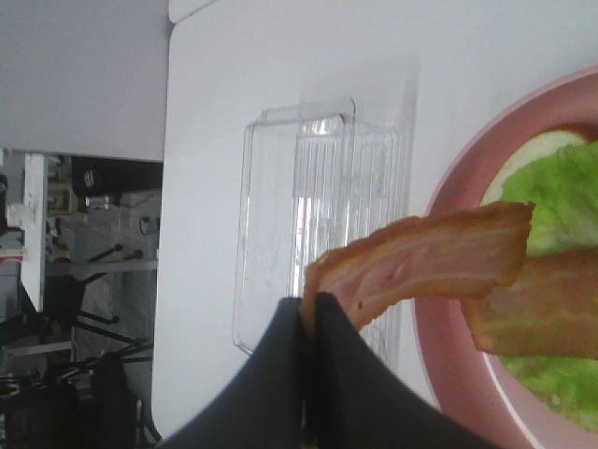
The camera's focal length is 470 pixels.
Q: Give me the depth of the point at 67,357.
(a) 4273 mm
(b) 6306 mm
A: a
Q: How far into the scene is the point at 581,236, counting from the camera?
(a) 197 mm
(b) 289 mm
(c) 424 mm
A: a
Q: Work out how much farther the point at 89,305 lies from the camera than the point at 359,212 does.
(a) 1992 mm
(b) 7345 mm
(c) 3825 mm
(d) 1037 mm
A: c
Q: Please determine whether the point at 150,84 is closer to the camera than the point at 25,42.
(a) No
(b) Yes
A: a
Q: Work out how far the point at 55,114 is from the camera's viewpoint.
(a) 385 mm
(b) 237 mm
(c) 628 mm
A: c
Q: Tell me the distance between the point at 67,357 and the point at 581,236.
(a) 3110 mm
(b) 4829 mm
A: b
